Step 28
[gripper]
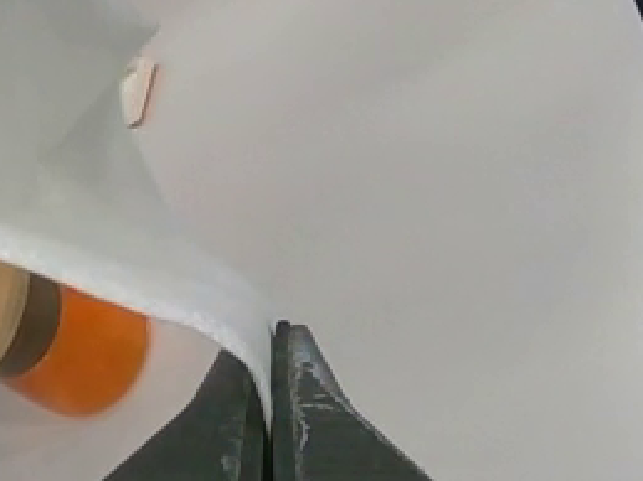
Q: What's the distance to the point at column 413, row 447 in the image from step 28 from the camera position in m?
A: Around 0.483 meters.
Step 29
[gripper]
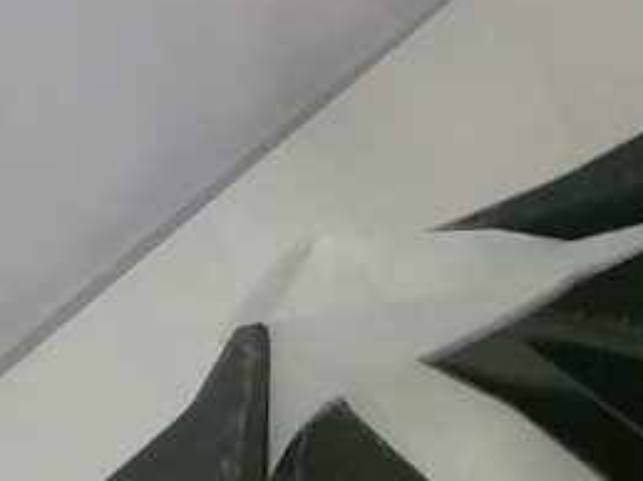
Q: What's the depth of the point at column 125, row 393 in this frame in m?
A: 0.700 meters.
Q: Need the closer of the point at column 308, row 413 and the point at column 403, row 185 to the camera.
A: The closer one is the point at column 308, row 413.
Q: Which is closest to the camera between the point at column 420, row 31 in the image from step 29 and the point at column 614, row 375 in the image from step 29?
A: Should be the point at column 614, row 375 in the image from step 29.
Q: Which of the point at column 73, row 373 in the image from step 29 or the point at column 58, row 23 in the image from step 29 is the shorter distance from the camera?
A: The nearer one is the point at column 58, row 23 in the image from step 29.
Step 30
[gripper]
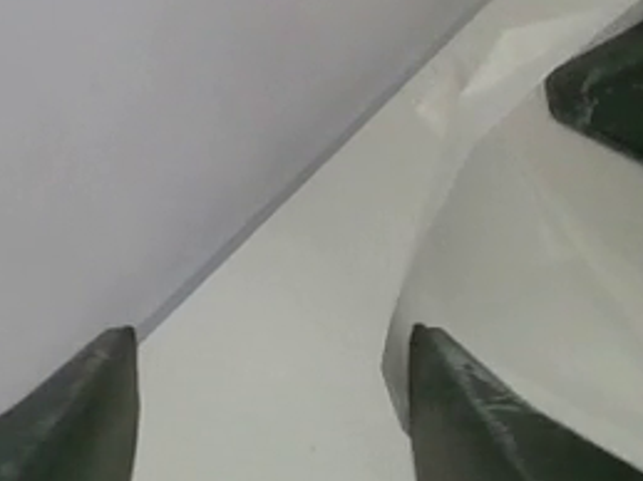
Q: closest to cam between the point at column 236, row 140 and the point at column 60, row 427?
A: That's the point at column 60, row 427.
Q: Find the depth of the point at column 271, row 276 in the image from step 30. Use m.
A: 0.722 meters or so.
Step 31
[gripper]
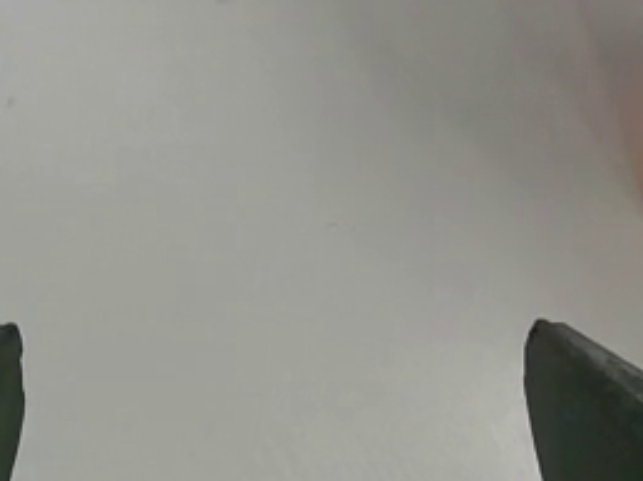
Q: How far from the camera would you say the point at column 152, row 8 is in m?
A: Looks like 0.434 meters.
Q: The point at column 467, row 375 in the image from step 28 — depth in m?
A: Somewhere near 0.482 meters.
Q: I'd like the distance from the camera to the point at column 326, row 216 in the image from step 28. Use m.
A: About 0.539 meters.
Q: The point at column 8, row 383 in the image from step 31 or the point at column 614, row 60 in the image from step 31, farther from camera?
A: I think the point at column 614, row 60 in the image from step 31.
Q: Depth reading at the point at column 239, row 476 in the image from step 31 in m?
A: The depth is 0.406 meters.
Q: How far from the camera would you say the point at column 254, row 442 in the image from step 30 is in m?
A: I'd estimate 0.662 meters.
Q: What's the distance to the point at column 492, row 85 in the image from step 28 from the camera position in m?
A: 0.522 meters, roughly.
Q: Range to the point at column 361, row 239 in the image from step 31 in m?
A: I'd say 0.430 meters.
